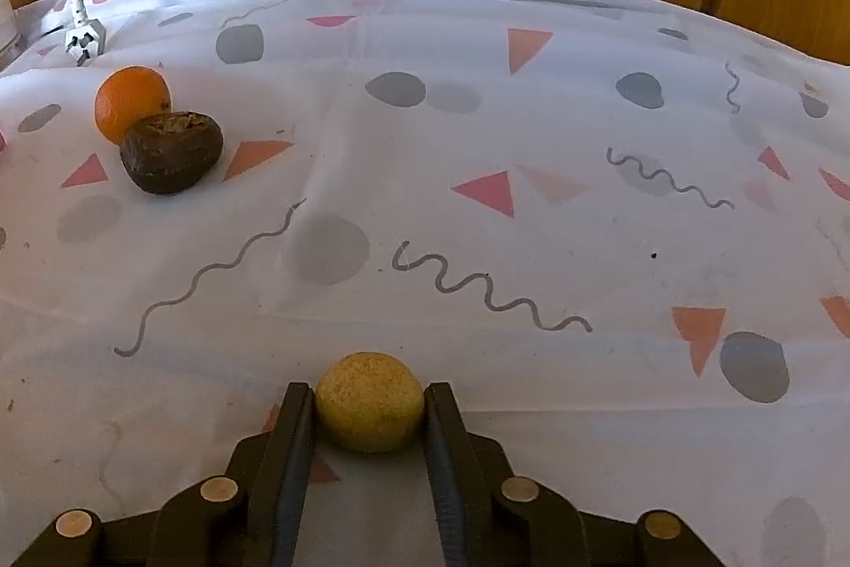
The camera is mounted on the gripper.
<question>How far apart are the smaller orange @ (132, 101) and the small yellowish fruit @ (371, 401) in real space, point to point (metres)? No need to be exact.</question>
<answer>Somewhere around 0.17 metres.</answer>
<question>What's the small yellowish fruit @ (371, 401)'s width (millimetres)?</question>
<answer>My estimate is 25 millimetres.</answer>
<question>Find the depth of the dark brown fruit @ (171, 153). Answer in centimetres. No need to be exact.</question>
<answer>18 centimetres or so.</answer>
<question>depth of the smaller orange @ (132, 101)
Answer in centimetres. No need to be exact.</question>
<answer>The depth is 19 centimetres.</answer>
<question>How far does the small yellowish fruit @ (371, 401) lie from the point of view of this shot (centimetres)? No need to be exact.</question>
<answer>Around 11 centimetres.</answer>
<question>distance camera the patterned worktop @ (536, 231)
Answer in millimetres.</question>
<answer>The camera is 167 millimetres from the patterned worktop @ (536, 231).</answer>
